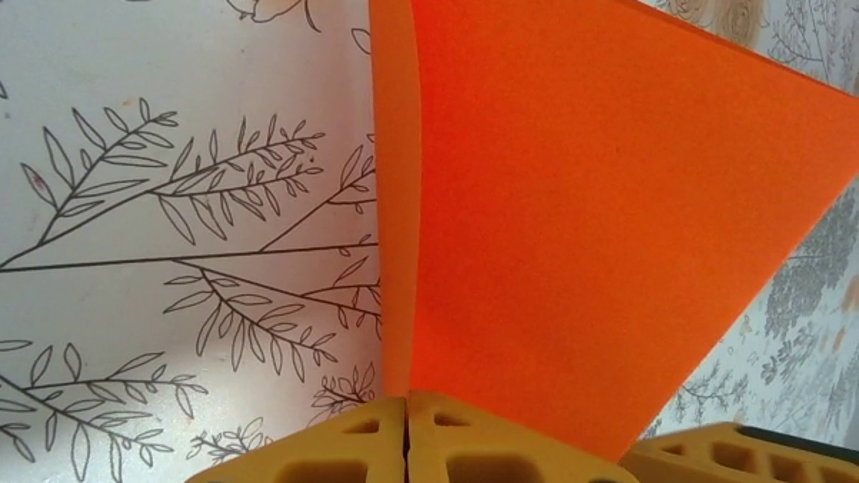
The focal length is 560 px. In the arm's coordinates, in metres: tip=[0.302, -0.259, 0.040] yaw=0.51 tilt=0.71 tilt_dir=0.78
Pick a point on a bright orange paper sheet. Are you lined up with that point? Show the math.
Bright orange paper sheet: at (609, 172)
Where the gripper would land if lowered vertically: (311, 350)
Offset right in the picture ≈ 0.038 m
Offset up in the picture ≈ 0.038 m
Picture right, in the arm's axes = (cos(yaw), sin(yaw)) = (cos(0.51), sin(0.51)) = (0.873, 0.488)
Picture up, in the arm's axes = (-sin(yaw), cos(yaw)) = (-0.488, 0.873)
Move = offset right × picture right + offset up × picture up = 0.038 × (0.873, 0.488) + 0.038 × (-0.488, 0.873) = (0.015, 0.052) m
New position = tip + move = (0.302, -0.259) + (0.015, 0.052) = (0.317, -0.207) m
Length of the move = √(0.015² + 0.052²) = 0.054 m
Lined up (within 0.02 m)? 0.054 ≥ 0.02, so no
